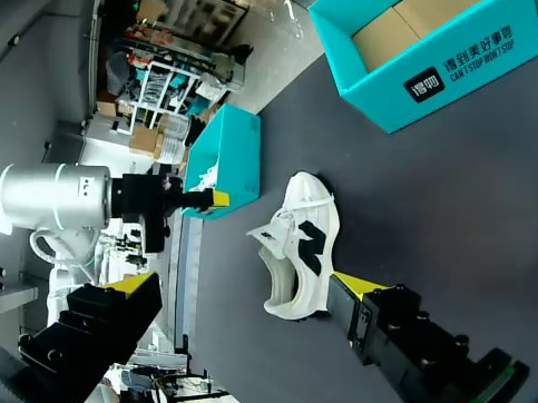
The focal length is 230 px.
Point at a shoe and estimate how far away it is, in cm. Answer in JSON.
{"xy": [296, 246], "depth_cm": 37.8}
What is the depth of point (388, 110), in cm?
29.0
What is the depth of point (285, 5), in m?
2.647
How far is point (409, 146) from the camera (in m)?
0.306
